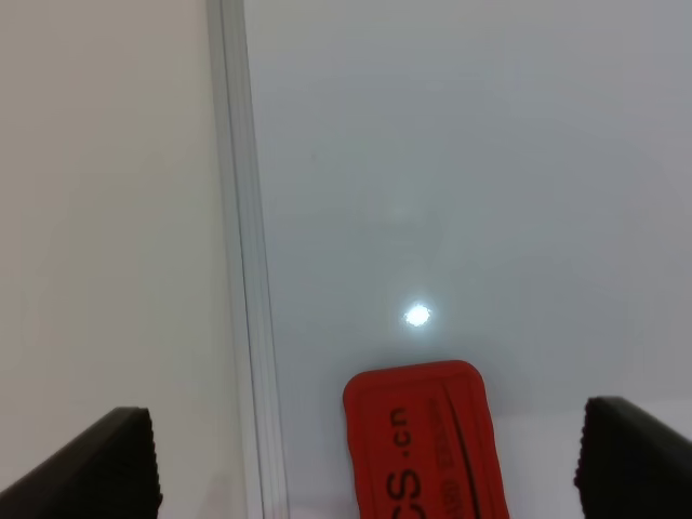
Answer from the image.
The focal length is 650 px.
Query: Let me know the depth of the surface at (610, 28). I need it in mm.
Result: 324mm.
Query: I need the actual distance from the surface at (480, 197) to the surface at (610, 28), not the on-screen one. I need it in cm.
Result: 11.2cm.
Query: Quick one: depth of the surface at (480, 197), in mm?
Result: 299mm.
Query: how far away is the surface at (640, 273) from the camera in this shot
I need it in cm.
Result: 29.9cm.
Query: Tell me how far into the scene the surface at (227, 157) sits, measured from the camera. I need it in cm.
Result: 30.5cm.
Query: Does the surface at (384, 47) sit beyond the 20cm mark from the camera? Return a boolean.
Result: True
